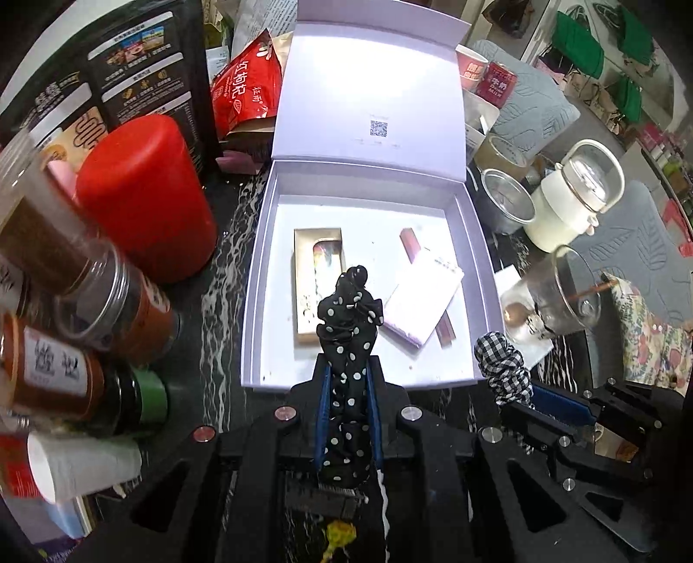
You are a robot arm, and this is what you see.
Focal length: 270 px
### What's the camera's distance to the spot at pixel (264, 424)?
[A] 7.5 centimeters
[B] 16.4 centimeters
[A] 7.5 centimeters

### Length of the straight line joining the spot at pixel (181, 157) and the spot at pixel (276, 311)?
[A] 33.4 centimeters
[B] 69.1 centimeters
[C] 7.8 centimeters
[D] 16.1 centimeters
[D] 16.1 centimeters

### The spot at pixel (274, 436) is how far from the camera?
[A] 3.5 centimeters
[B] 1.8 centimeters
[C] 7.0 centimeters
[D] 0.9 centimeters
[C] 7.0 centimeters

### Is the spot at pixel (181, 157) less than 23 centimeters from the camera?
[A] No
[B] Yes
[B] Yes

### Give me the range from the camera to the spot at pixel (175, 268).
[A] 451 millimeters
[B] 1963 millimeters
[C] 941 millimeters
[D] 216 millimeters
[D] 216 millimeters

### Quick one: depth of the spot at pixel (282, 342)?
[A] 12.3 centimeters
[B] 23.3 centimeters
[B] 23.3 centimeters

